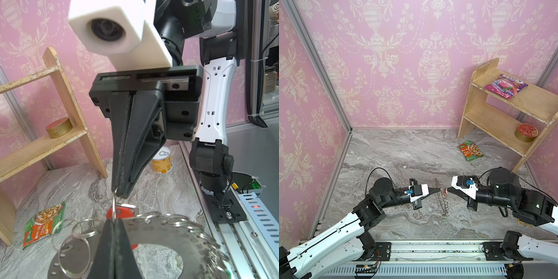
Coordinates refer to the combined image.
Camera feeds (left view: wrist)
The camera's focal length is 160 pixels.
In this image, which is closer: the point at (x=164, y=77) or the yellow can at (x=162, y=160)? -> The point at (x=164, y=77)
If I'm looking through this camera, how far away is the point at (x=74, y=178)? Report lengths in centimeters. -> Approx. 68.8 centimeters
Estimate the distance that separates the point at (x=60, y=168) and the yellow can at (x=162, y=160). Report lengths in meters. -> Approx. 0.563 meters
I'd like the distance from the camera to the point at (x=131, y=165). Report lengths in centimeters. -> Approx. 12.1 centimeters
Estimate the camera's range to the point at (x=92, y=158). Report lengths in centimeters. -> Approx. 67.8 centimeters
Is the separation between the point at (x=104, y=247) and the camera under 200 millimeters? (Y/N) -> Y
